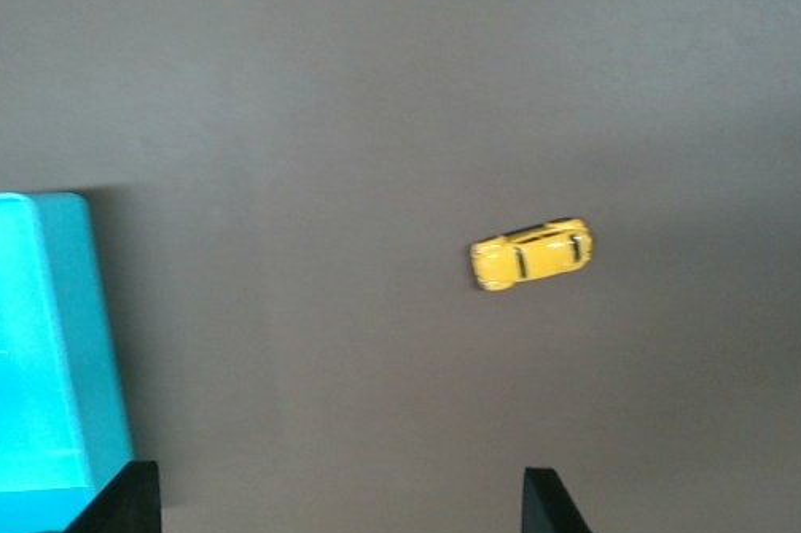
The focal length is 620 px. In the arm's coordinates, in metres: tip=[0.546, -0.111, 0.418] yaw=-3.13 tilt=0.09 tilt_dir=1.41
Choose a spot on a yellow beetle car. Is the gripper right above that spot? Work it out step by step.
Yellow beetle car: at (554, 247)
Going straight down, the gripper lands at: (376, 258)
Offset right in the image ≈ 0.157 m
Offset up in the image ≈ 0.012 m
Image right, in the arm's axes = (cos(yaw), sin(yaw)) = (cos(-3.13), sin(-3.13)) = (-1.000, -0.012)
Image up, in the arm's axes = (-sin(yaw), cos(yaw)) = (0.012, -1.000)
Move = offset right * image right + offset up * image up = 0.157 * (-1.000, -0.012) + 0.012 * (0.012, -1.000) = (-0.157, -0.014) m
Target = tip + move = (0.546, -0.111) + (-0.157, -0.014) = (0.389, -0.125) m
Distance to move = sqrt((-0.157)^2 + (-0.014)^2) = 0.158 m
Lined up (within 0.02 m)? 0.158 >= 0.02, so no
